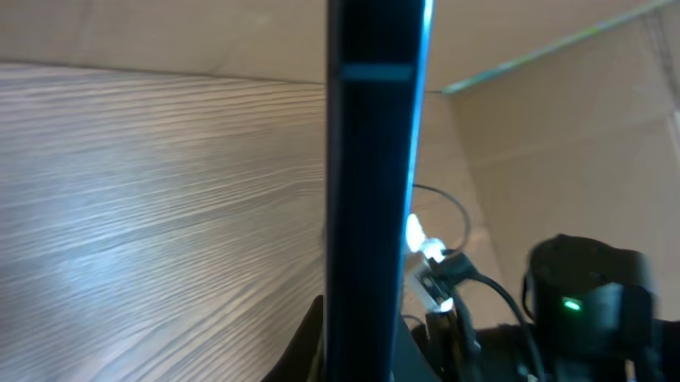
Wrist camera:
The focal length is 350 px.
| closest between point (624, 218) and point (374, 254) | point (374, 254) |
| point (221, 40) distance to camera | 0.361 meters |
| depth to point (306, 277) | 0.463 meters |
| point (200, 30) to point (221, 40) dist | 0.030 meters |
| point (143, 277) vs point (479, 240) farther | point (479, 240) |
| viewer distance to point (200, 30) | 0.333 meters |
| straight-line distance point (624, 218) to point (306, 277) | 0.761 meters |
